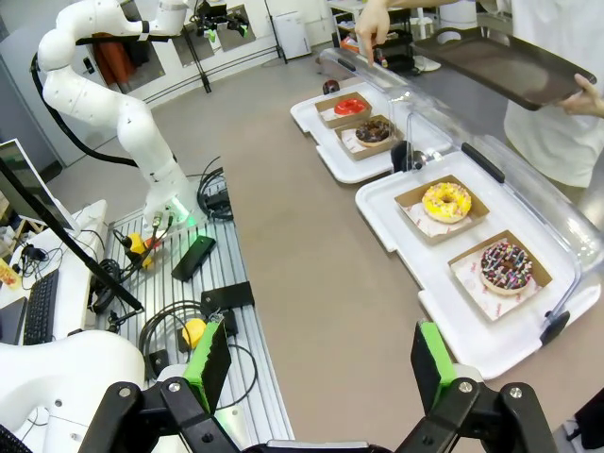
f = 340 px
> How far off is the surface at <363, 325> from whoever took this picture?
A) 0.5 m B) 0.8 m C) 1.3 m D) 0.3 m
A) 0.5 m
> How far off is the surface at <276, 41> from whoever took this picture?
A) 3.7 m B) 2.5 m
A) 3.7 m
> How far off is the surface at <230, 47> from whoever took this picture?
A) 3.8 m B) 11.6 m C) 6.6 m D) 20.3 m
A) 3.8 m
